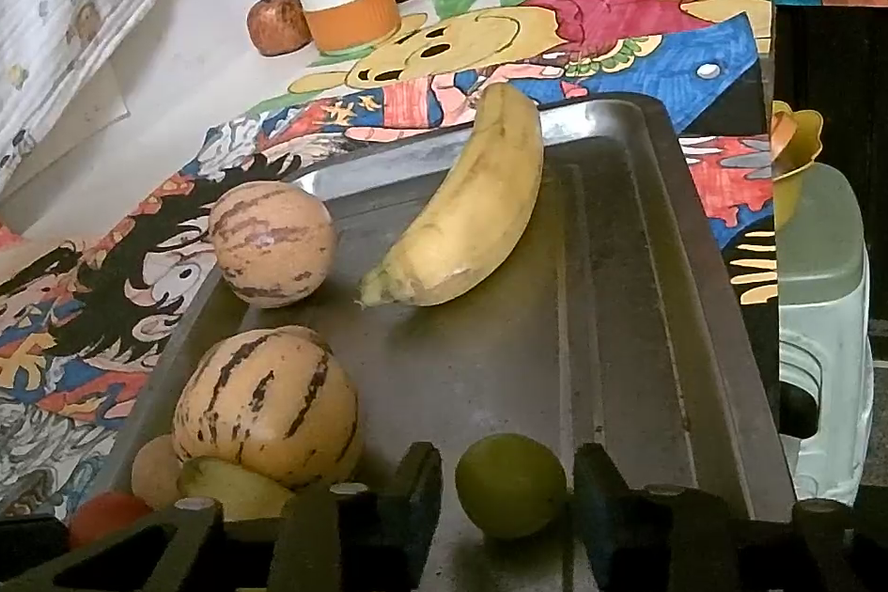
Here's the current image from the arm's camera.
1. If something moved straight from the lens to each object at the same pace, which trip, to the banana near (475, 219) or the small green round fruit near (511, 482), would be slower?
The banana
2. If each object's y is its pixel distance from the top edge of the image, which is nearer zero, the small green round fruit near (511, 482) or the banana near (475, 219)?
The banana
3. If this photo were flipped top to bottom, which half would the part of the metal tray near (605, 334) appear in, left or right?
Right
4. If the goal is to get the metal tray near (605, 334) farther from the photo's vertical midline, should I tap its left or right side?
Left
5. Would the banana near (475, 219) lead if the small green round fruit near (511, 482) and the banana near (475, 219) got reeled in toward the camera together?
No
